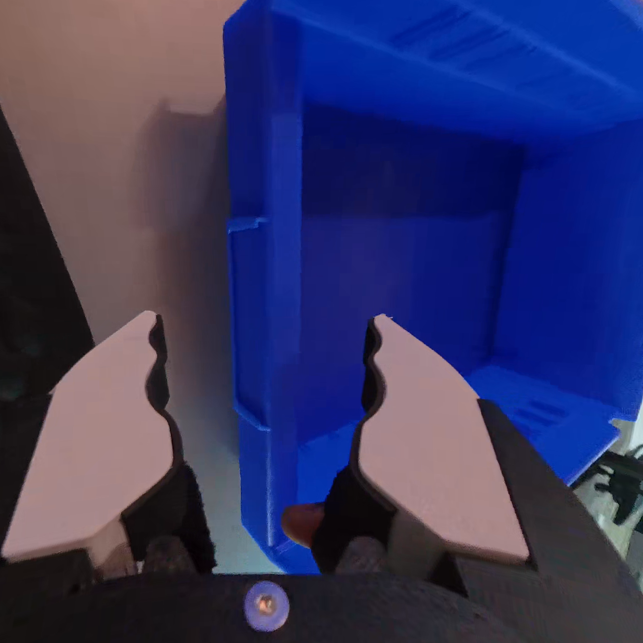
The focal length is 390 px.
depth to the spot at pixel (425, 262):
28 cm
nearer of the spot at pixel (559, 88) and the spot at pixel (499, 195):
the spot at pixel (559, 88)
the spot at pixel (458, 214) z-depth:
29 cm
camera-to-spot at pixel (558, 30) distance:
15 cm
